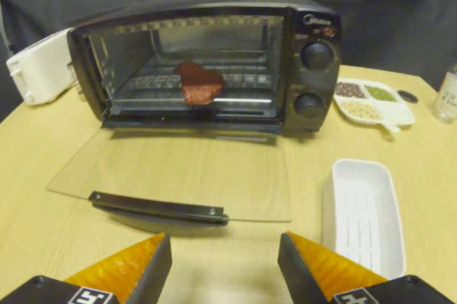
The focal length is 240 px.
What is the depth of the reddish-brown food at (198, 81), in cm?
34.3
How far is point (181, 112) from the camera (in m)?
0.337
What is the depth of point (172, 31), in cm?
44.7
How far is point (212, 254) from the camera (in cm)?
20.2
